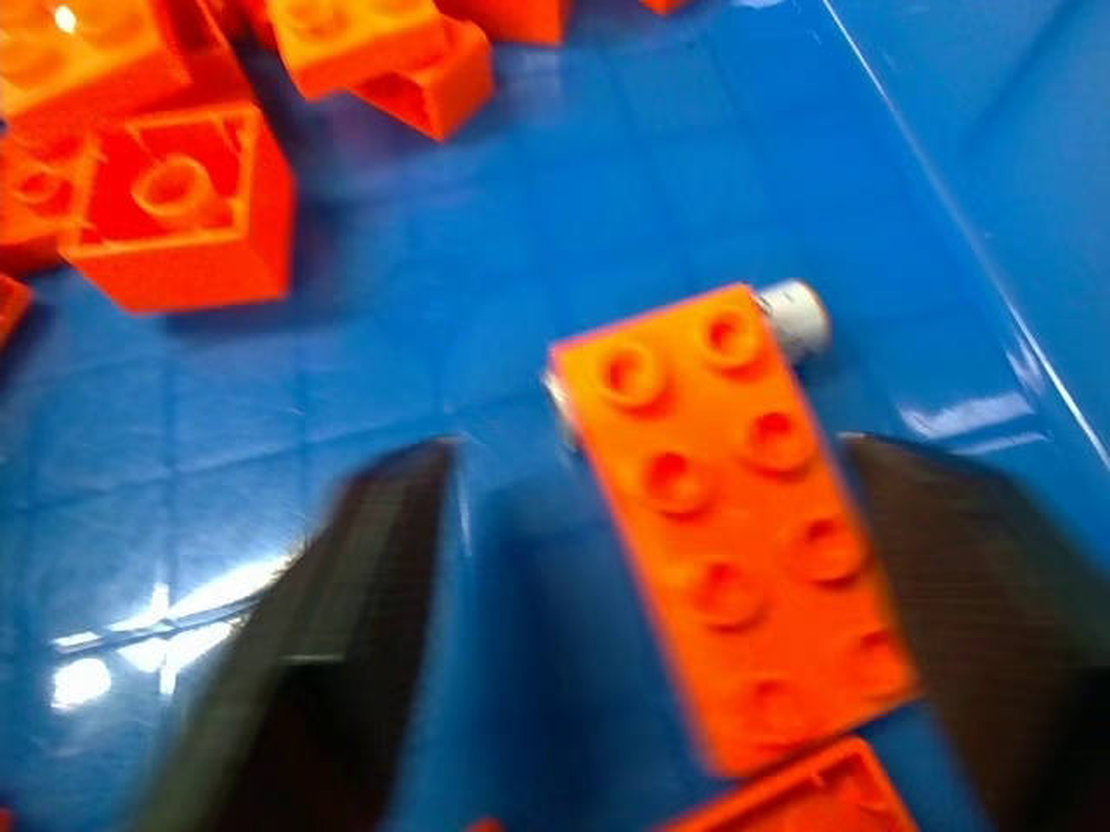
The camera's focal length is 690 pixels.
How wide do my fingers need to spread to hold the orange brick @ (729, 519)? Round it. Answer in a sentence.
The breadth of the orange brick @ (729, 519) is about 3 cm.
How big is the orange brick @ (729, 519) along its longest side? Round it. Answer in a sentence.
The physical length of the orange brick @ (729, 519) comes to roughly 6 cm.
What's the distance to the orange brick @ (729, 519) from the camera position? Round it. Answer in a sentence.
By my estimate, the orange brick @ (729, 519) is 9 cm from the camera.
